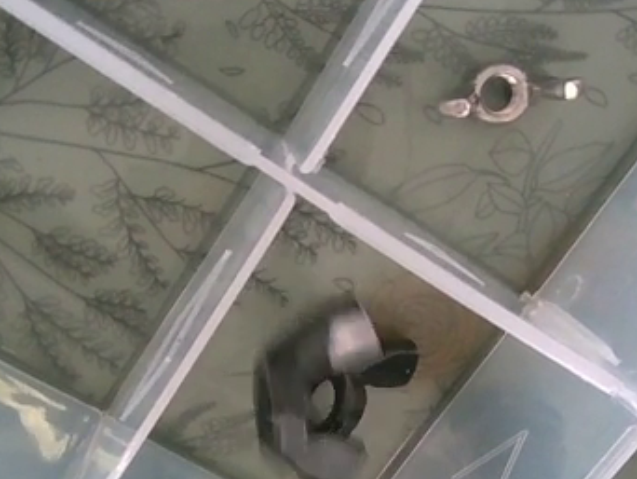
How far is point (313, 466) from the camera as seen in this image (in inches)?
6.47

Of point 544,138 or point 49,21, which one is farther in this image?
point 544,138

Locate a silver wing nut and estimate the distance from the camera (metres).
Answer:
(501, 90), 0.156 metres

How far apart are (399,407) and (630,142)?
3.04 inches

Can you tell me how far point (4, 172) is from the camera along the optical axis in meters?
0.151

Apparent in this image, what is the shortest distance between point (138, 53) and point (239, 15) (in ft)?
0.070

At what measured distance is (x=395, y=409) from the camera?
17.0 cm

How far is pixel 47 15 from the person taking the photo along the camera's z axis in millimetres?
91

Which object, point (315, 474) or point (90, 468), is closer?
point (90, 468)

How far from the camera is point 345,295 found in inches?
6.42

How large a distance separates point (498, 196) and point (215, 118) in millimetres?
83

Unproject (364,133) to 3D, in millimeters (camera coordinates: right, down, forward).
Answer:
(9, -22, 155)

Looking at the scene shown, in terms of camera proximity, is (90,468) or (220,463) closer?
(90,468)

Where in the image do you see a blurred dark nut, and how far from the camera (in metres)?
(325, 394), 0.165 metres

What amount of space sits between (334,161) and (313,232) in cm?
1.6

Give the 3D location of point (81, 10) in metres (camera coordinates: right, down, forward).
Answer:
(-0.047, -0.045, 0.144)

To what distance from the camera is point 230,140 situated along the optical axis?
0.096 m

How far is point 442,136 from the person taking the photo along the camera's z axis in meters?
0.157

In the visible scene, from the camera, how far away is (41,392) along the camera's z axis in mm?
156
